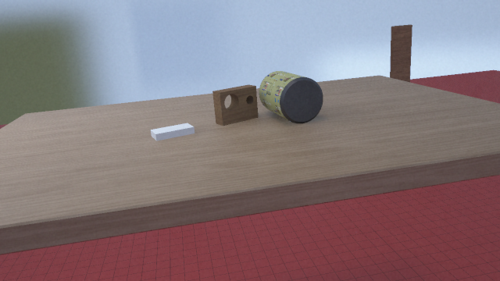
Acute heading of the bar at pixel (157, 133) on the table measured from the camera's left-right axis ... 27°
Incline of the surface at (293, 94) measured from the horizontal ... 90°
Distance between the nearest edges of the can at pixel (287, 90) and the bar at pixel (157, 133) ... 13.3 cm
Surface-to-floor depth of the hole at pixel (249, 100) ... 1.6 cm
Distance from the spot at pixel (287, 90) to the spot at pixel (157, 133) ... 20.8 cm
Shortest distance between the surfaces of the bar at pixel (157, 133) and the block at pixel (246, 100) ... 5.0 cm
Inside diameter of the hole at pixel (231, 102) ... 2.8 cm
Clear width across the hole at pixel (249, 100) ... 1.5 cm
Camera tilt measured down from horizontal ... 17°
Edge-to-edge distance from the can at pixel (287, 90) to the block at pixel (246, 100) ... 1.1 cm
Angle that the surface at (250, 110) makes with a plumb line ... 0°
